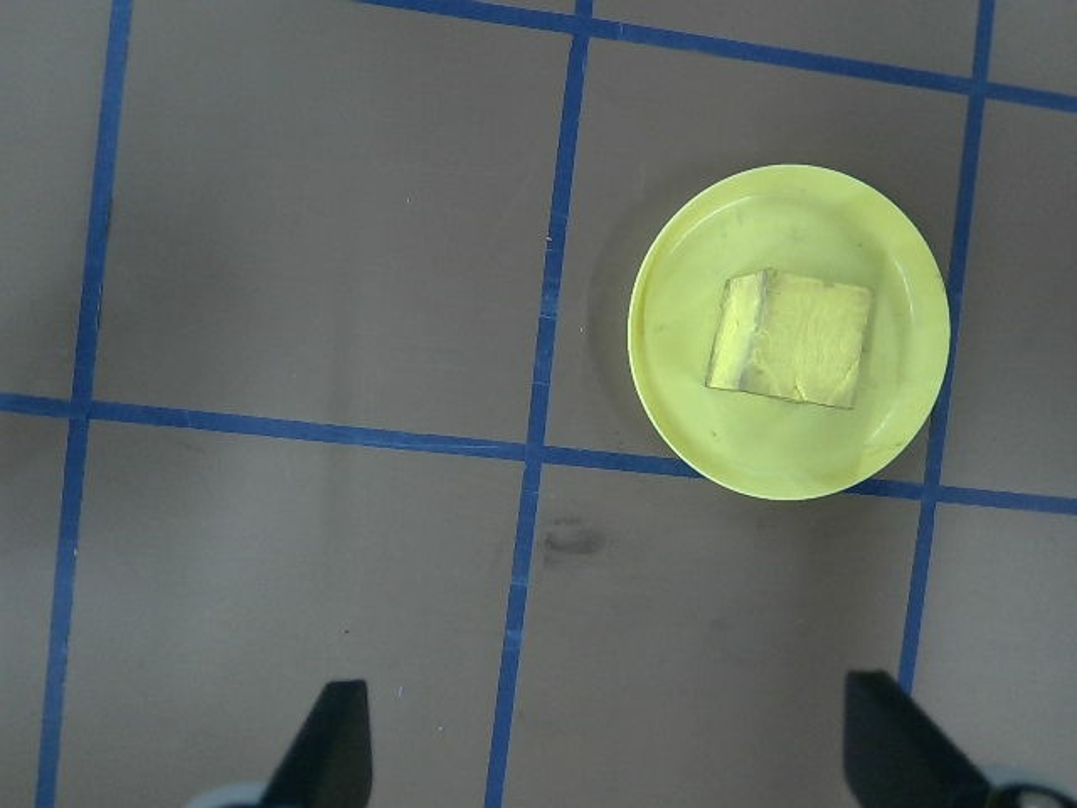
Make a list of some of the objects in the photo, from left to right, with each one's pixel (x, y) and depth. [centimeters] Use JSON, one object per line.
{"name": "yellow block", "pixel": [779, 334], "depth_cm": 38.4}
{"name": "yellow plate", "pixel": [823, 223], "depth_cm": 44.3}

